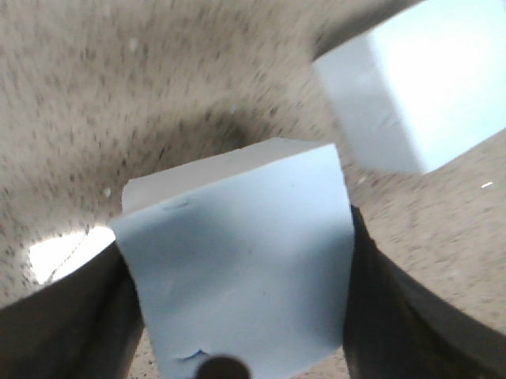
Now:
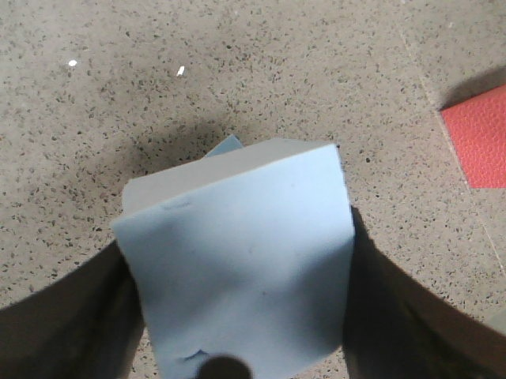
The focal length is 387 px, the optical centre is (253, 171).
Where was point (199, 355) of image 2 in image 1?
moved
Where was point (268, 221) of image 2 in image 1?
moved
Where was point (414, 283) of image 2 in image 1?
on the gripper
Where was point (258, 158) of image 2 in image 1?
moved
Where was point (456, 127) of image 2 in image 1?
out of view
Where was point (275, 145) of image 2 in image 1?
moved
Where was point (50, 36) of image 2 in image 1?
out of view
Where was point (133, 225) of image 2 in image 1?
moved
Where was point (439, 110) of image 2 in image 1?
out of view
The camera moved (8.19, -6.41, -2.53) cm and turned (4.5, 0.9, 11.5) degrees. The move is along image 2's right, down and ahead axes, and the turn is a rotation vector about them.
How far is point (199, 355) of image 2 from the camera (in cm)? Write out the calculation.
Match in image 1: it moved, so can't triangulate
Depth by eye: about 10.1 cm
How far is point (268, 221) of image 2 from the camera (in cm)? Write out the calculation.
Match in image 1: it moved, so can't triangulate
Depth by eye: about 9.8 cm
